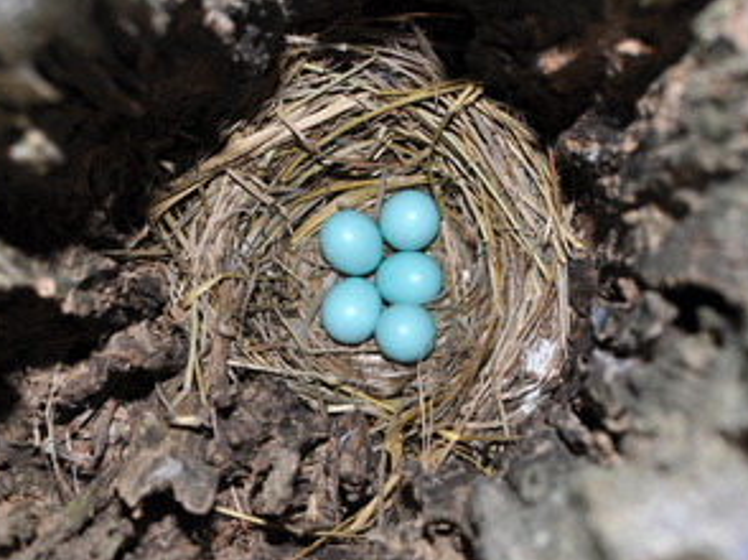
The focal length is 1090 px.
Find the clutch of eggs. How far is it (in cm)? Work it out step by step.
Position in the image: (390, 281)
Edge pixels: (382, 352), (393, 194)
Size in the image = √((393 - 382)² + (352 - 194)²) = 158 px
Real size ≈ 5.0 cm
Depth = focal length × real size / size in the image = 1090 × 5.0 / 158 = 34.5 cm
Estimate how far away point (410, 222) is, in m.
0.341
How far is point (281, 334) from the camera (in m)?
0.354
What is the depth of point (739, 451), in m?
0.208
